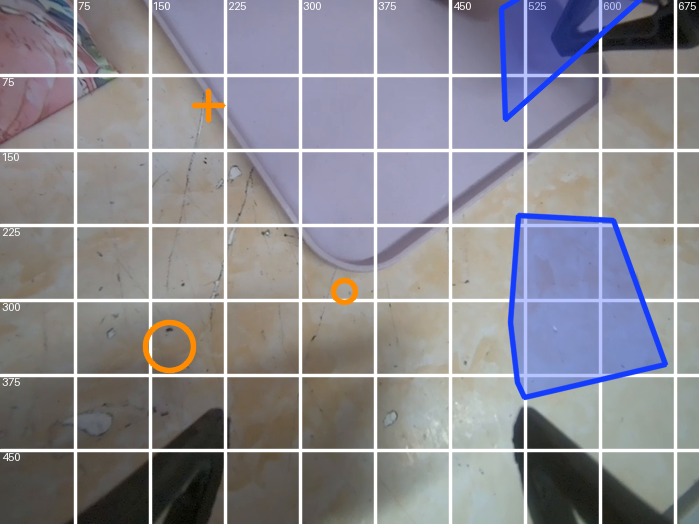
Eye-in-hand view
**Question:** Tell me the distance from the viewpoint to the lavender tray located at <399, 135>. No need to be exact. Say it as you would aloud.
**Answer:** One hundred seventy-nine millimetres

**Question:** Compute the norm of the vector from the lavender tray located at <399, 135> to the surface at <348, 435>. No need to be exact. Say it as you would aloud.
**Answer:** One hundred fifty-seven millimetres

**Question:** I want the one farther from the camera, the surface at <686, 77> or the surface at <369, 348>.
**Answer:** The surface at <686, 77>

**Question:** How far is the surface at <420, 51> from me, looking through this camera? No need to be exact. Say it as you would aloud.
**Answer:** One hundred ninety-six millimetres

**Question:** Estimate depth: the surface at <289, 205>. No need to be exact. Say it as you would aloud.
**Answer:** One hundred fifty-seven millimetres

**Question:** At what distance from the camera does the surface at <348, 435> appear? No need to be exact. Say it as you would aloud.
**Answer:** One hundred thirty-nine millimetres

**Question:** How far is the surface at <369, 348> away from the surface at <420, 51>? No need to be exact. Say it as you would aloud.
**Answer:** One hundred eighty-six millimetres

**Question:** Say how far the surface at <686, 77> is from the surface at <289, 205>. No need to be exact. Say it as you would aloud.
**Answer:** Three hundred eighty millimetres

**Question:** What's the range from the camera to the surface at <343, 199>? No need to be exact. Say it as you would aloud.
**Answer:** One hundred sixty-four millimetres

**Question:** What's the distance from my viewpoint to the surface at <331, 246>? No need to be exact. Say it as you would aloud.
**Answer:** One hundred fifty-six millimetres

